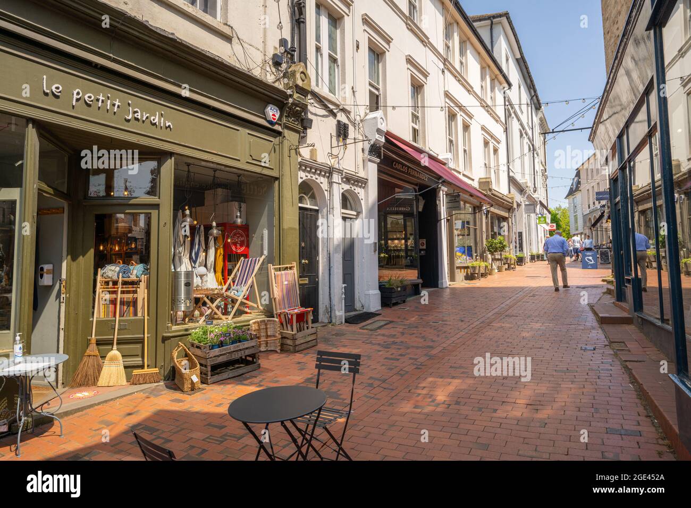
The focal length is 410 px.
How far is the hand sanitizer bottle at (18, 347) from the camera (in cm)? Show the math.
Endpoints: (18, 332), (18, 362)
Actual span ≈ 27.9 cm
Apparent span = 362 - 332 = 30 px
Distance from the camera = focal length × actual span / apparent span = 410 × 27.9 / 30 = 381.3 cm
